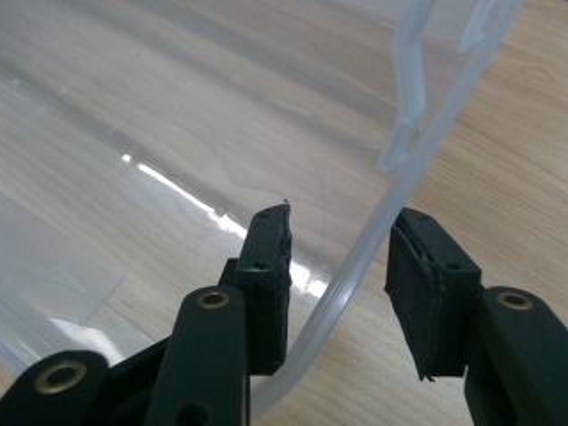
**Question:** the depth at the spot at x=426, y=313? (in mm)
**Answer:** 75 mm.

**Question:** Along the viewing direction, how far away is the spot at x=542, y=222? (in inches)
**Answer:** 7.4 in.

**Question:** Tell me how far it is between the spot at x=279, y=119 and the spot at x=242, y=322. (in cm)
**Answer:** 17.3 cm.

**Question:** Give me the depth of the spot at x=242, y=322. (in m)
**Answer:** 0.065 m.

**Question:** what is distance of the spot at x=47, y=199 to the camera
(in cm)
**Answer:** 21.0 cm.

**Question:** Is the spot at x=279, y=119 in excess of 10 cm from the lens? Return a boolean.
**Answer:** True

